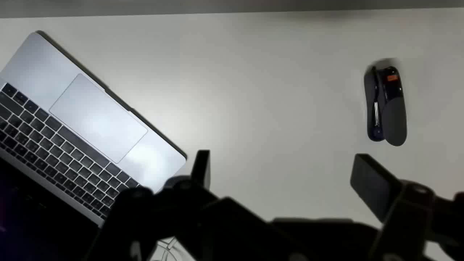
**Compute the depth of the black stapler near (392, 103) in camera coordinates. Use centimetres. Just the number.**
41.1

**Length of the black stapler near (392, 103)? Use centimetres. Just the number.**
13.7

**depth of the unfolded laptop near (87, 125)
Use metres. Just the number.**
0.435

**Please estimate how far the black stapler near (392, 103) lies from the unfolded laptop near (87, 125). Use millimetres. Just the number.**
486

